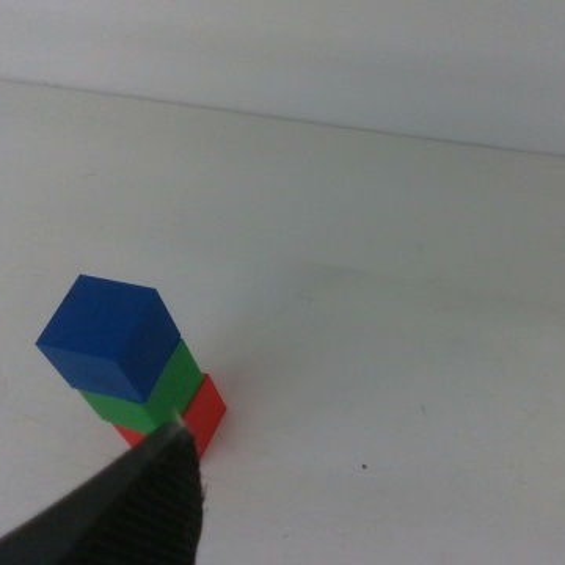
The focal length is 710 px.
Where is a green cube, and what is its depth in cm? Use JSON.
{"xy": [137, 416], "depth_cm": 43.8}
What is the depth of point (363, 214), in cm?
64.6
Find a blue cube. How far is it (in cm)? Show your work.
Location: (110, 336)
Edge pixels: (58, 308), (164, 365)
Size in the image = sqrt((164 - 58)^2 + (365 - 308)^2) = 120 px
True size ≈ 6.8 cm
Depth = focal length * true size / size in the image = 710 * 6.8 / 120 = 40.2 cm
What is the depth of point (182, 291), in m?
0.60
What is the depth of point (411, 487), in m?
0.48
